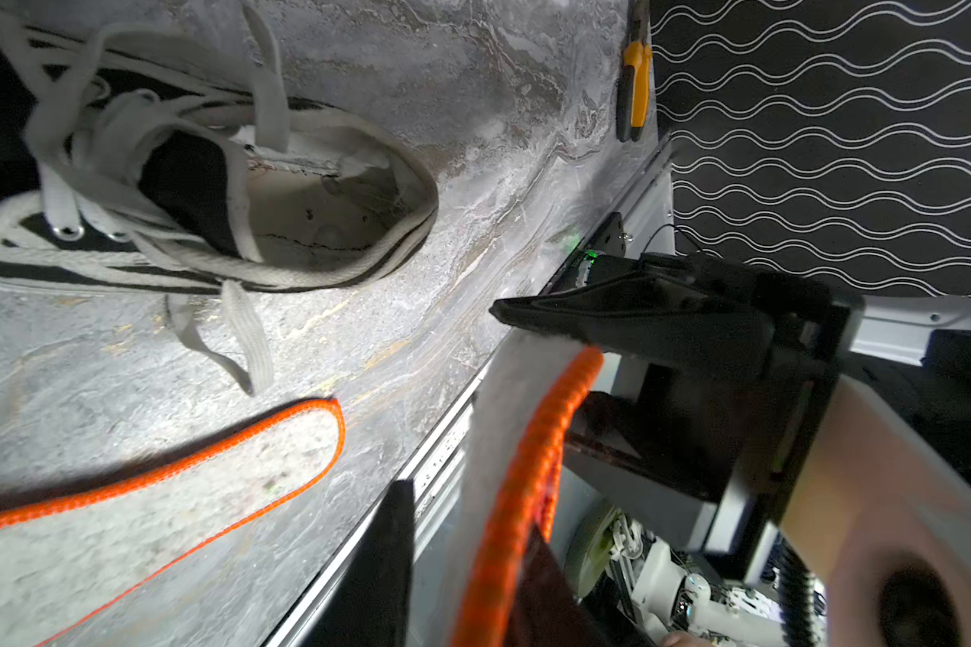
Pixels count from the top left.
Measure the gap from the fingertips to the sneaker near (123, 162). In centimeters, please.
The sneaker near (123, 162) lies roughly 14.0cm from the fingertips.
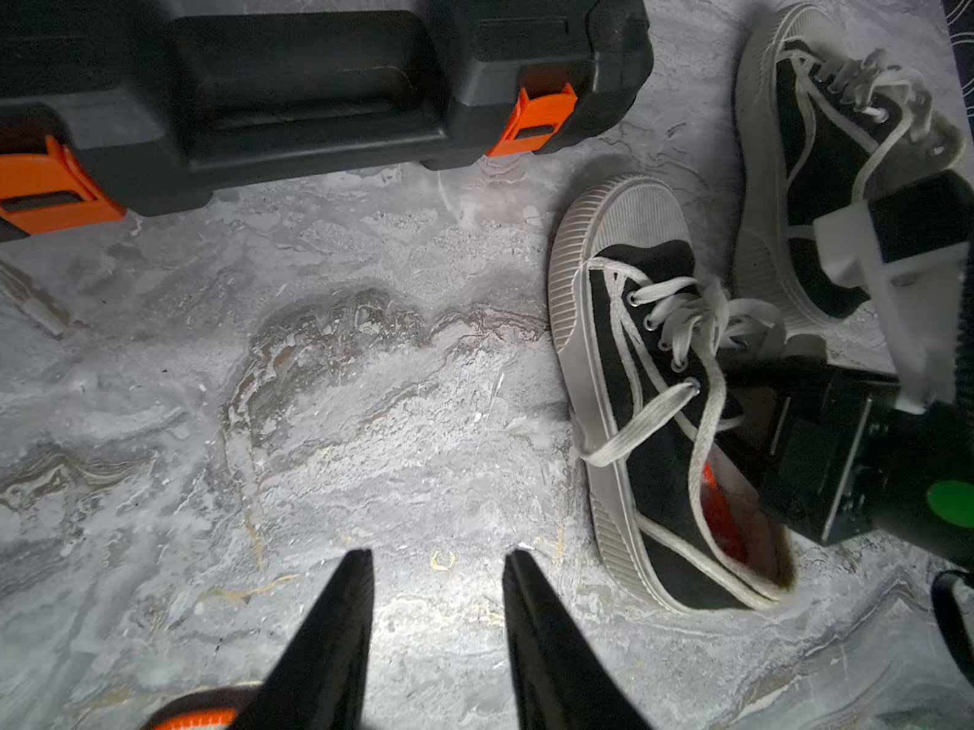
Measure the gap from the fingertips to the black-and-white sneaker near (845, 132). In centimeters, please.
The black-and-white sneaker near (845, 132) lies roughly 35.5cm from the fingertips.
